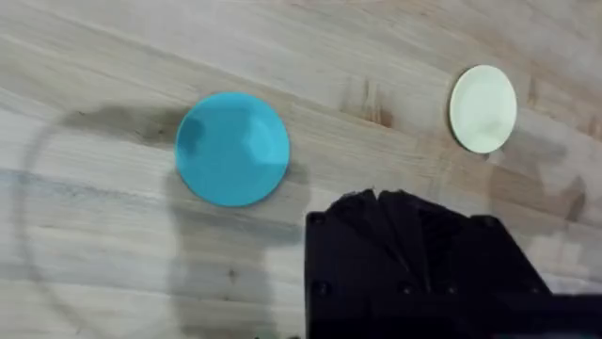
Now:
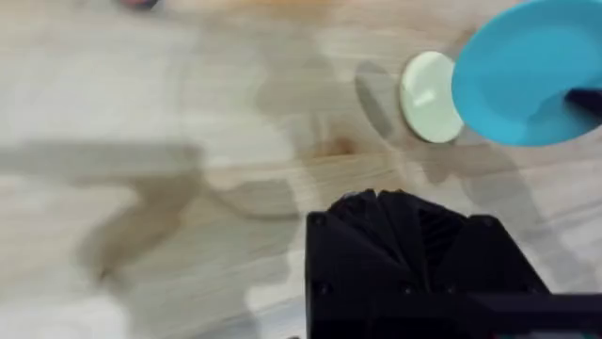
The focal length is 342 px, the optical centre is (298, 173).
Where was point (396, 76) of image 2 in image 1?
[452, 77]
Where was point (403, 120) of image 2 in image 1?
[446, 117]
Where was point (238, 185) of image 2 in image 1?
[285, 113]
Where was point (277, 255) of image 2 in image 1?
[296, 185]
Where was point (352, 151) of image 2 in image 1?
[390, 125]
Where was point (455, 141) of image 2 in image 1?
[489, 155]
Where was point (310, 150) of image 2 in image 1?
[355, 108]
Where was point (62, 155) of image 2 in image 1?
[163, 33]
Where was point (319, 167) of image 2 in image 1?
[357, 126]
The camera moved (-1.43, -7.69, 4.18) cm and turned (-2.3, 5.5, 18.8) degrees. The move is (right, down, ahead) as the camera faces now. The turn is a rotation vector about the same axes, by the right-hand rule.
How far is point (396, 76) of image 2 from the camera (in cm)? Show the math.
Match in image 1: (452, 77)
Lens distortion: small
Corrected for the turn = (452, 77) rotated by (2.3, -5.5, -18.8) degrees = (377, 27)
Disparity in y = 27 − 76 = -49 px
Pixels from centre = 27 − 173 = -146 px
Depth = (focal length × move down − pixels from centre × move ahead) / disparity = (342 × (-7.69) − (-146) × 4.18) / (-49) = (-2629.98 − (-610.28)) / (-49) = -2019.7 / (-49) = 41.2 cm
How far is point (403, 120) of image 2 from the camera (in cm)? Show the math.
Match in image 1: (446, 117)
Lens distortion: small
Corrected for the turn = (446, 117) rotated by (2.3, -5.5, -18.8) degrees = (383, 67)
Disparity in y = 67 − 120 = -53 px
Pixels from centre = 67 − 173 = -106 px
Depth = (focal length × move down − pixels from centre × move ahead) / disparity = (342 × (-7.69) − (-106) × 4.18) / (-53) = (-2629.98 − (-443.08)) / (-53) = -2186.9 / (-53) = 41.3 cm
